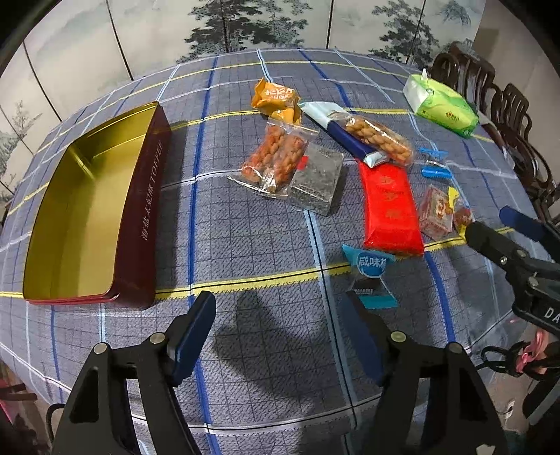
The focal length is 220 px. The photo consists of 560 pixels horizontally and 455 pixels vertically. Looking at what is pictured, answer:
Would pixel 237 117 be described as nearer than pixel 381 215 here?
No

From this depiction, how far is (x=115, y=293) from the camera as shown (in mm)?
108

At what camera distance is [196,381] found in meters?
0.122

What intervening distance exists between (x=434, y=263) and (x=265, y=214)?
6.45 inches

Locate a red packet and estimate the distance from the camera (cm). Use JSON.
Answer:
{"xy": [390, 206], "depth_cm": 17.2}

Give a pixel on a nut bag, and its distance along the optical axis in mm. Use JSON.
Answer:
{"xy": [378, 140], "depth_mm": 182}

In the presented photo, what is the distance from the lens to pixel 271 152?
7.47 inches

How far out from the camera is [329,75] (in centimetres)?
31.5

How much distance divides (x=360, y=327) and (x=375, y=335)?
1.1cm

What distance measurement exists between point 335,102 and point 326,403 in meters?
0.355

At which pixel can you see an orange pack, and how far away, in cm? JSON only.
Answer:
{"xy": [276, 99], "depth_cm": 22.1}

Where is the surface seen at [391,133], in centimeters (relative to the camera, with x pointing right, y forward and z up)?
(11.5, 18.2, 10.8)

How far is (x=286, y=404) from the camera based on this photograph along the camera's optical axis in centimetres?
11.7

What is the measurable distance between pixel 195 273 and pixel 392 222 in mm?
167

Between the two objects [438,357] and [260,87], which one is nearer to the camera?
[438,357]

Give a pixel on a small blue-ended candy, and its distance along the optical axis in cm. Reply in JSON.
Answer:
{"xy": [371, 273], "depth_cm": 13.6}

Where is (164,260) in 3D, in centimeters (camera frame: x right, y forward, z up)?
(-9.8, 16.5, -1.9)

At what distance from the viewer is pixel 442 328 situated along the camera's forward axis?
5.34 inches

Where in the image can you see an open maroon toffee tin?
(87, 217)

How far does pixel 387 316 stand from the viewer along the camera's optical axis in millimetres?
146

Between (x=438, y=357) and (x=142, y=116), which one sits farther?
(x=142, y=116)

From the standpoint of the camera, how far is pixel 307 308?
15.0 cm
